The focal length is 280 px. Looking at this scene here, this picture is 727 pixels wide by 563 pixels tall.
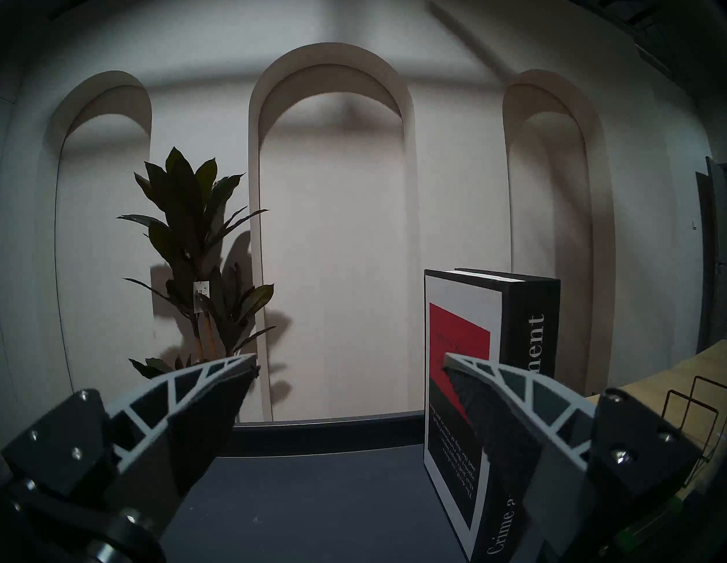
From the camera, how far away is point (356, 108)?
1.467 m

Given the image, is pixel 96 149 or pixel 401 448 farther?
pixel 96 149

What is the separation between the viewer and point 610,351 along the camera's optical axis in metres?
1.565

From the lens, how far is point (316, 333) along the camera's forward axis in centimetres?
152.9

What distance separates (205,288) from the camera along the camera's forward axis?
1.109 meters

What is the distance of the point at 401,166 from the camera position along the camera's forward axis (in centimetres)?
151.8

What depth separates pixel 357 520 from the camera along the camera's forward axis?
0.277m

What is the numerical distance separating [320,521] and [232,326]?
1018 millimetres

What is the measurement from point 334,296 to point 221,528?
128.8 cm

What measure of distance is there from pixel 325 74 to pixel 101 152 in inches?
53.63

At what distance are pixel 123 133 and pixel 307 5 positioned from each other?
1.228 meters

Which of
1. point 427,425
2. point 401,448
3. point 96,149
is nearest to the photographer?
point 427,425

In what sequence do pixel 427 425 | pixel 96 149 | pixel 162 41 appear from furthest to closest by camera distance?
1. pixel 96 149
2. pixel 162 41
3. pixel 427 425

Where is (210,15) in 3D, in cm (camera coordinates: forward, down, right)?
(114.9, -140.6, -79.9)

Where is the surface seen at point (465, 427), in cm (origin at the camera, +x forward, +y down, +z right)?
(24.1, 13.0, 9.1)

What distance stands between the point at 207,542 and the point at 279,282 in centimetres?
131.5

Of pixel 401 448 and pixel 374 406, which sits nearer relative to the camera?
pixel 401 448

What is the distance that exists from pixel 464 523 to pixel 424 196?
1.308 metres

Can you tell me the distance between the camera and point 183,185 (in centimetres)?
91.6

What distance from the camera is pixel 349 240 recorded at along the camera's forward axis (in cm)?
151.3

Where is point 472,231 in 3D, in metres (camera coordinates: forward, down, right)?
(1.396, -0.250, 0.548)

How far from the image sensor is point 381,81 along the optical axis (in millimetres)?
1452

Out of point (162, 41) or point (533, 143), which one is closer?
point (162, 41)
